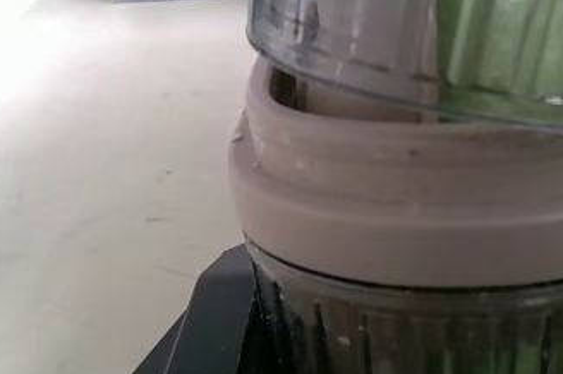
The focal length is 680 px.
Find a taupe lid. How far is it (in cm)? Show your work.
Position in the image: (397, 205)
Endpoints: (445, 288), (475, 126)
Apparent span = sqrt((475 - 445)^2 + (288 - 126)^2) = 165 px
Actual span ≈ 1.4 cm
Depth = focal length * actual span / apparent span = 680 * 1.4 / 165 = 5.8 cm
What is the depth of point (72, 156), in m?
0.213
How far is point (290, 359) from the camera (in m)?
0.070
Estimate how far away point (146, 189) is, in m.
0.195
